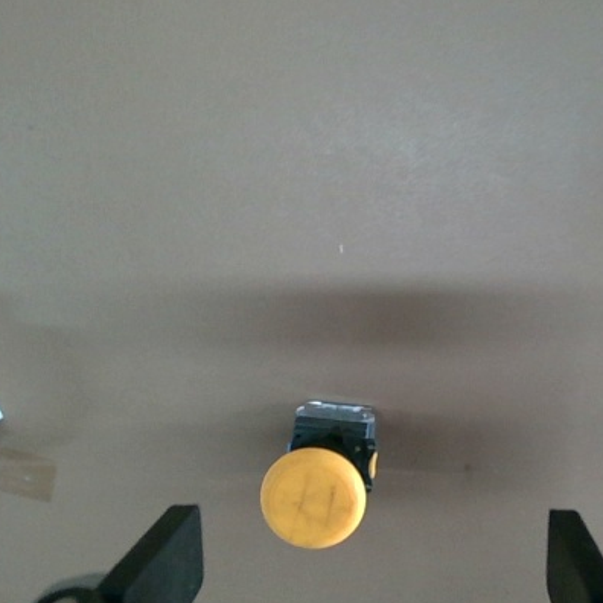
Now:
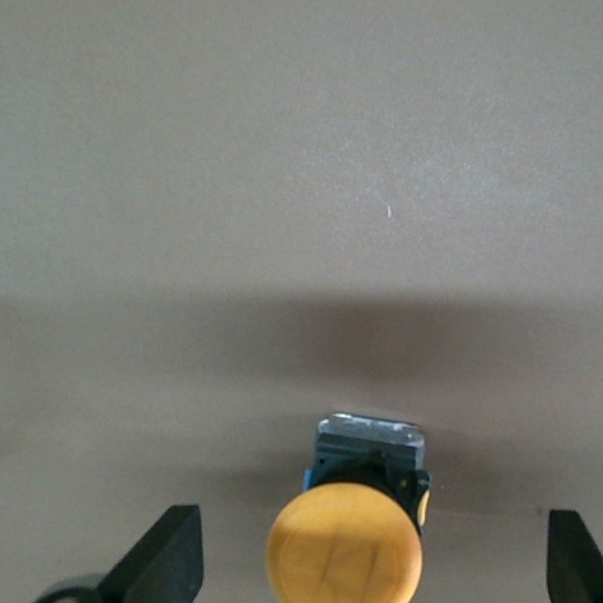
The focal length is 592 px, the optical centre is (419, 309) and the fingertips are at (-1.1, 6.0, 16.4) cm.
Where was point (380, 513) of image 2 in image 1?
[335, 465]
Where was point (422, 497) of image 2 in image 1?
[371, 457]
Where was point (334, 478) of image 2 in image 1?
[305, 445]
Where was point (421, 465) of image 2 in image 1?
[371, 435]
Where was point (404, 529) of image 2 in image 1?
[351, 475]
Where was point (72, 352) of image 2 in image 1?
[108, 363]
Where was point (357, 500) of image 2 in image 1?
[319, 458]
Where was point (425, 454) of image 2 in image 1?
[376, 428]
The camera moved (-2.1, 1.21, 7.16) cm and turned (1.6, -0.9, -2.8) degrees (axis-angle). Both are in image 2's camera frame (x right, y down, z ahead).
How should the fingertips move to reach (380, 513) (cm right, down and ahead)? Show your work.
Match in image 1: (335, 465)
Lens distortion: small
Corrected for the turn = (335, 465) rotated by (-1.6, 0.9, 2.8) degrees = (336, 478)
Shift in x = 336 - 380 = -44 px
Pixels from centre = 336 - 419 = -83 px
Depth = (focal length * move right - pixels from centre * move ahead) / shift = (592 * (-2.1) - (-83) * 7.16) / (-44) = (-1243.2 - (-594.28)) / (-44) = -648.92 / (-44) = 14.7 cm
Right of the camera = (x - centre x) * depth / focal length = (380 - 419) * 14.7 / 592 = -1.0 cm
Down from the camera = (y - centre y) * depth / focal length = (513 - 309) * 14.7 / 592 = 5.1 cm
Offset = (right, down, depth) - fingertips = (-1.0, 5.1, 14.7) - (-1.1, 6.0, 16.4) = (0.1, -0.9, -1.7) cm
Would closing now pinch that exact spot? maybe
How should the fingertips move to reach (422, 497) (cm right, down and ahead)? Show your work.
Match in image 1: (371, 457)
Lens distortion: small
Corrected for the turn = (371, 457) rotated by (-1.6, 0.9, 2.8) degrees = (372, 472)
Shift in x = 372 - 422 = -50 px
Pixels from centre = 372 - 419 = -47 px
Depth = (focal length * move right - pixels from centre * move ahead) / shift = (592 * (-2.1) - (-47) * 7.16) / (-50) = (-1243.2 - (-336.52)) / (-50) = -906.68 / (-50) = 18.1 cm
Right of the camera = (x - centre x) * depth / focal length = (422 - 419) * 18.1 / 592 = 0.1 cm
Down from the camera = (y - centre y) * depth / focal length = (497 - 309) * 18.1 / 592 = 5.7 cm
Offset = (right, down, depth) - fingertips = (0.1, 5.7, 18.1) - (-1.1, 6.0, 16.4) = (1.2, -0.3, 1.7) cm
Would closing now pinch that exact spot? no
